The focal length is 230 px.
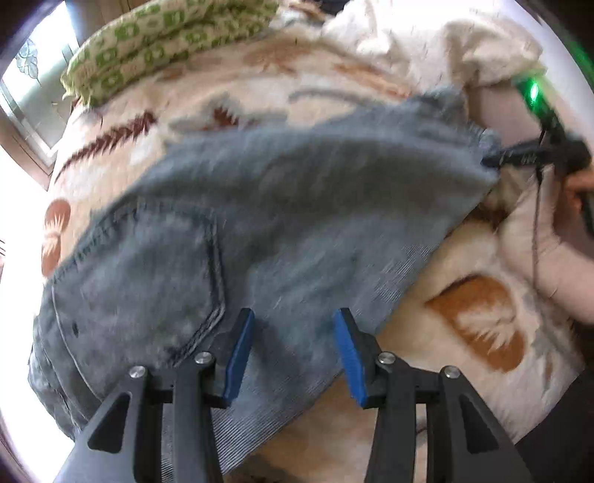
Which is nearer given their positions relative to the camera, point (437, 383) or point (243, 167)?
point (437, 383)

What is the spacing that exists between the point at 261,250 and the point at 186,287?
0.057 meters

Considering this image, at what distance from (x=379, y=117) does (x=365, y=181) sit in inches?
4.55

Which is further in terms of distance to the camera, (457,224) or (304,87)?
(304,87)

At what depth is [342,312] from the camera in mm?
114

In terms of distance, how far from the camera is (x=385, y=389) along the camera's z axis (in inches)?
2.41

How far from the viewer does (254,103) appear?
0.235 metres

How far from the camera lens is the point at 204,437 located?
4.1 cm

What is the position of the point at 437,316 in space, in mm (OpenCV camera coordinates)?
(123, 53, 163)

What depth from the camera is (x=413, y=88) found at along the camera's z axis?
278 millimetres

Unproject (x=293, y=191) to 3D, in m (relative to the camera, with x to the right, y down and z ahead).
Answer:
(-0.001, -0.046, 0.160)

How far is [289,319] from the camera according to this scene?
0.138 metres

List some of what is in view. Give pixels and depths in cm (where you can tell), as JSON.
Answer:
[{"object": "green-and-white printed pillow", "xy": [155, 41]}, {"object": "cream blanket", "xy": [464, 297], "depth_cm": 16.9}]

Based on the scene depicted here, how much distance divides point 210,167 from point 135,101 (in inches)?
10.71

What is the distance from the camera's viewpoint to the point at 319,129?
0.177 m

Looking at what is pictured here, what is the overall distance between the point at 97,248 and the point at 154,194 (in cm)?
6.7

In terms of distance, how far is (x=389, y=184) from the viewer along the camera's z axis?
17.7cm

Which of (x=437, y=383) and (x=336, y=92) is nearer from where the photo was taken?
(x=437, y=383)
